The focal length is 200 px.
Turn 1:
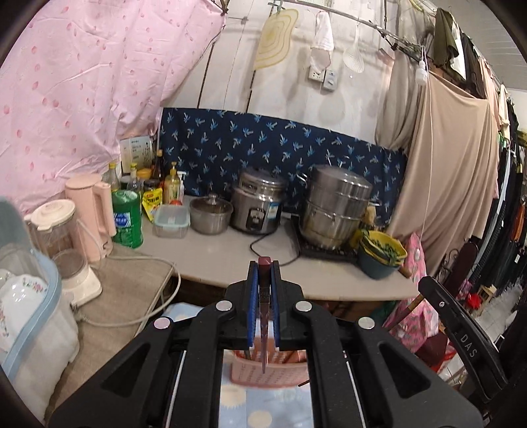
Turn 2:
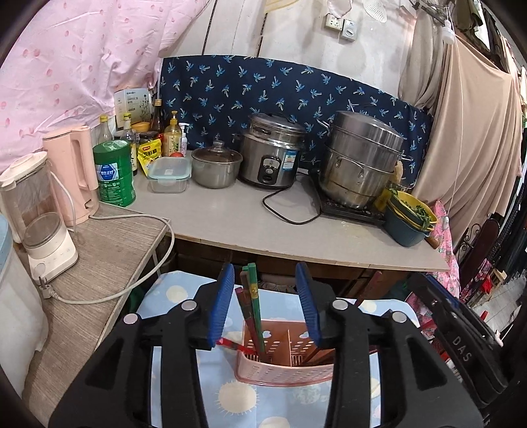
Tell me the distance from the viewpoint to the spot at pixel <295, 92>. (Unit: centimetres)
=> 78.9 cm
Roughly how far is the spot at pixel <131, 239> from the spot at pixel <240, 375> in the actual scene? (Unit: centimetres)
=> 35.9 cm
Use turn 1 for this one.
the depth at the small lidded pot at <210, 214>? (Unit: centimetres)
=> 78.6 cm
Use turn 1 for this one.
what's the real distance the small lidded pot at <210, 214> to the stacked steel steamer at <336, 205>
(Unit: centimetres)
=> 49.2 cm
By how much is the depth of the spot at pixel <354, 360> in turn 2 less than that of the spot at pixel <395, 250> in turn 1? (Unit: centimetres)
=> 71.2 cm
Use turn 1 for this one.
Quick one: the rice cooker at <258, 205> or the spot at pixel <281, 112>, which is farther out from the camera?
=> the spot at pixel <281, 112>
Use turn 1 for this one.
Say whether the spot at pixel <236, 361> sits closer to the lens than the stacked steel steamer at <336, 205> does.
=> yes
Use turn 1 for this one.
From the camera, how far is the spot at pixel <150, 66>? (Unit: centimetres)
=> 59.9 cm
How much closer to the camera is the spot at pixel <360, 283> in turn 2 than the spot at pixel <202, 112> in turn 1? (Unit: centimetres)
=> 16.1 cm
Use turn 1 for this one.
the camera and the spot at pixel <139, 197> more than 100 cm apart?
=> no
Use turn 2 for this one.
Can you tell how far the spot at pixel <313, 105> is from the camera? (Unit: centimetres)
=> 81.9 cm
